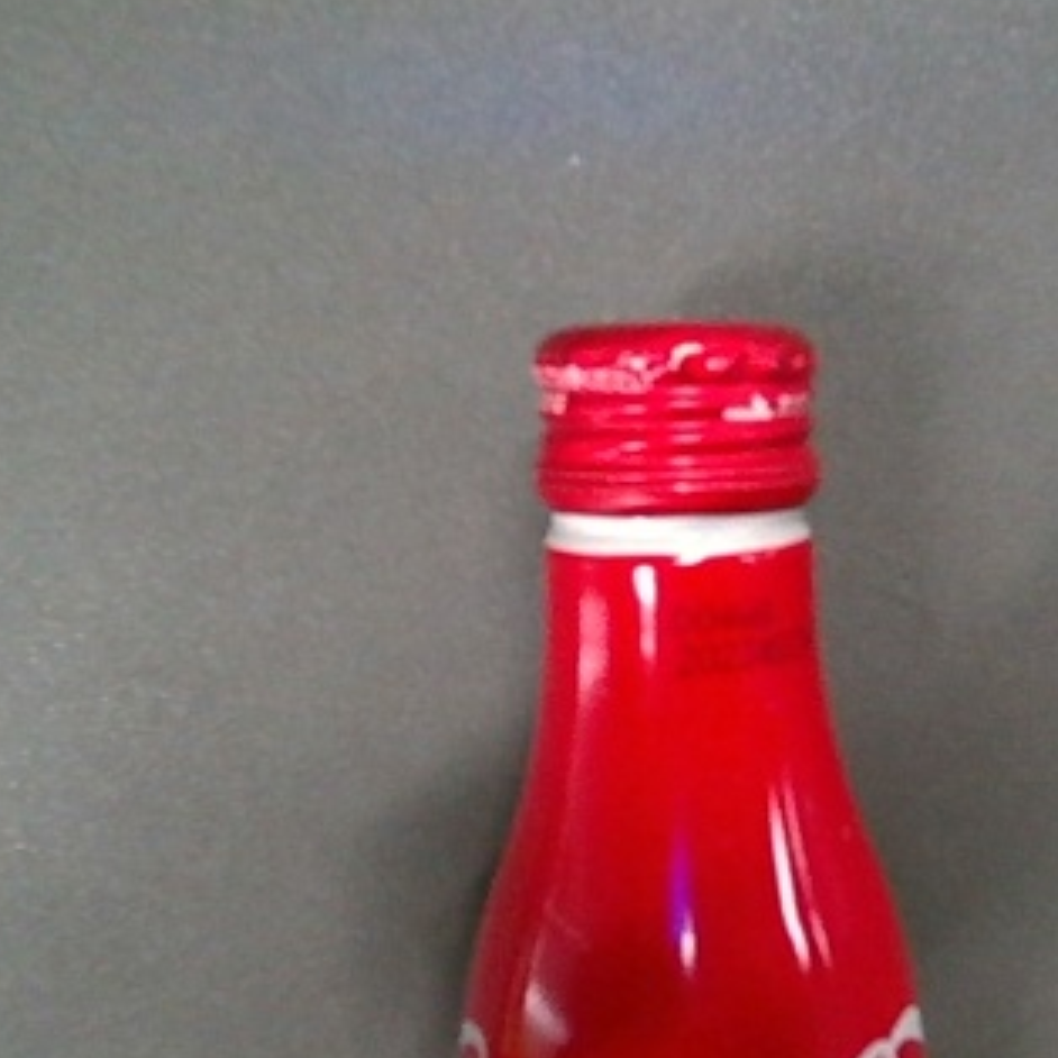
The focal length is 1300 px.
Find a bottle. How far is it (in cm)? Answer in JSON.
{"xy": [685, 995], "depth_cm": 11.7}
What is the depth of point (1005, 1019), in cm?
17.2
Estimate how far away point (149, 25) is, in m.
0.139
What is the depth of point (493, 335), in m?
0.148
